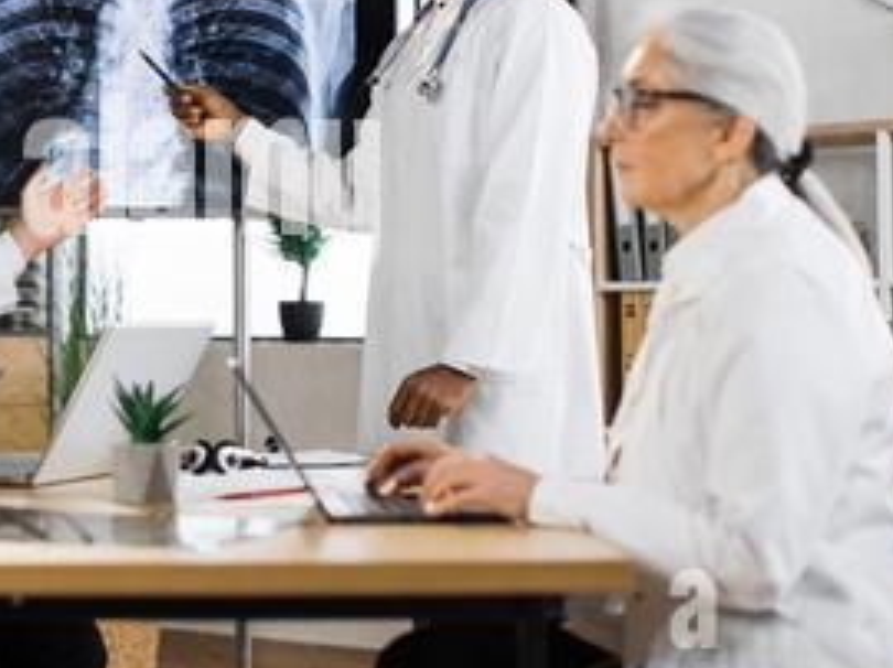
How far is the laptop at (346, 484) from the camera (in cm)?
187.5
